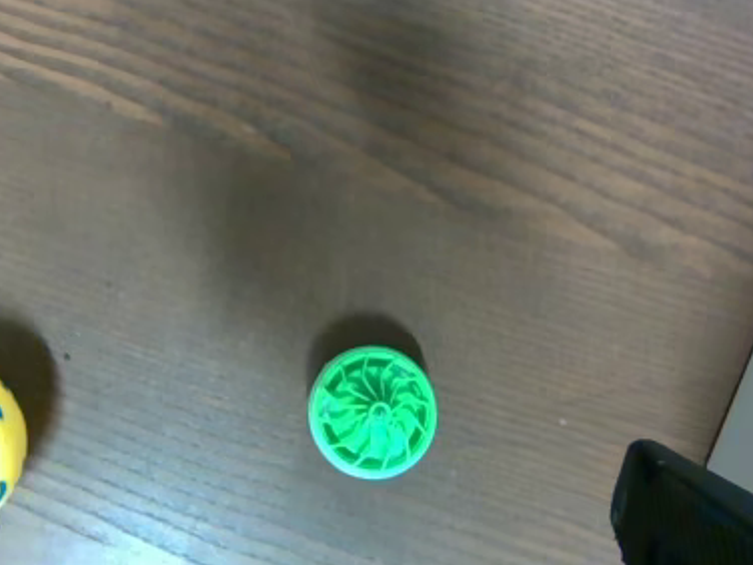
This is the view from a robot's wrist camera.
1. How wide is the green disc, for grasping purposes?
a. 3 inches
b. 6 inches
c. 2 inches
c.
